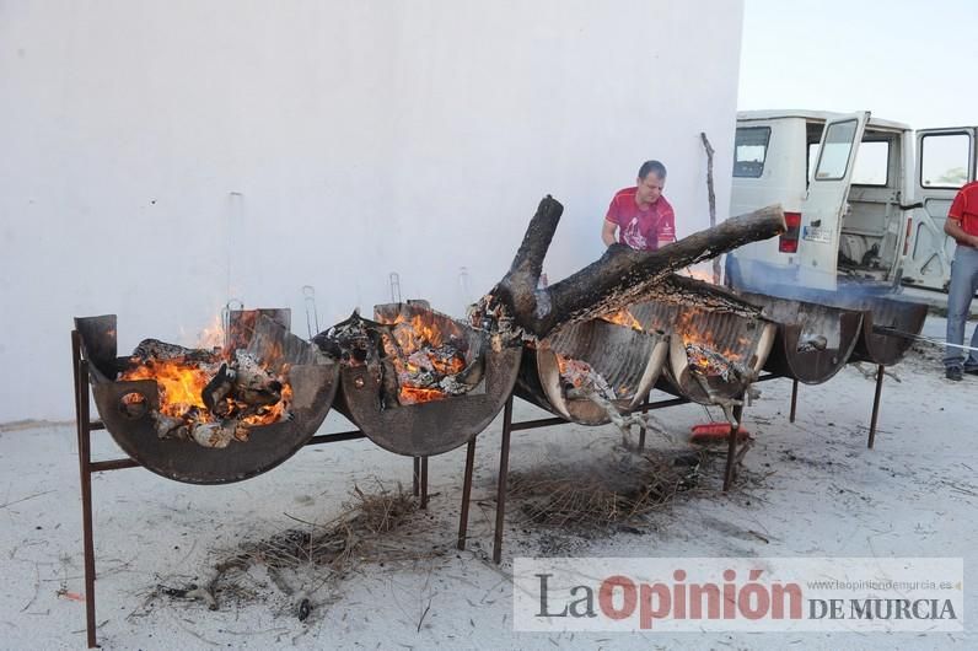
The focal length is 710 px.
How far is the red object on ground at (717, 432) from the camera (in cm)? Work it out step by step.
Edge pixels: (689, 434), (749, 432)
Actual size ≈ 35.1 cm
Apparent size = sqrt((749 - 689)^2 + (434 - 432)^2) = 60 px
Distance from the camera = focal length * actual size / apparent size = 710 * 35.1 / 60 = 415.4 cm
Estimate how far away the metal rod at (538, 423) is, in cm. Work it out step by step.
Edge pixels: (510, 428), (566, 420)
Actual size ≈ 22.3 cm
Apparent size = sqrt((566 - 510)^2 + (428 - 420)^2) = 57 px
Distance from the camera = focal length * actual size / apparent size = 710 * 22.3 / 57 = 277.8 cm
